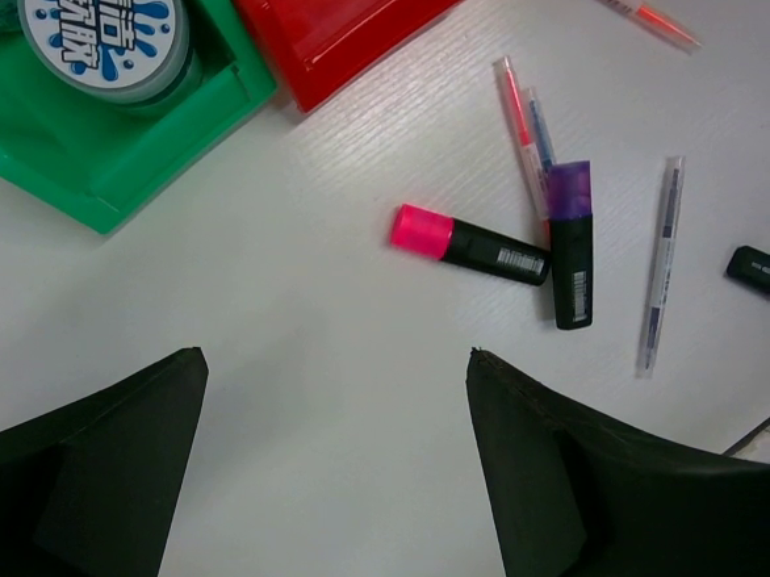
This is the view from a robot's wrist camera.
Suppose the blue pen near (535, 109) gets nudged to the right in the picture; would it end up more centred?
no

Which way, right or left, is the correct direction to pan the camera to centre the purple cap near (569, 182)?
right

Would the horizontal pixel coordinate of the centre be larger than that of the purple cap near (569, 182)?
no

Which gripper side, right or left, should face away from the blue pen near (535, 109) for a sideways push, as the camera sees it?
left

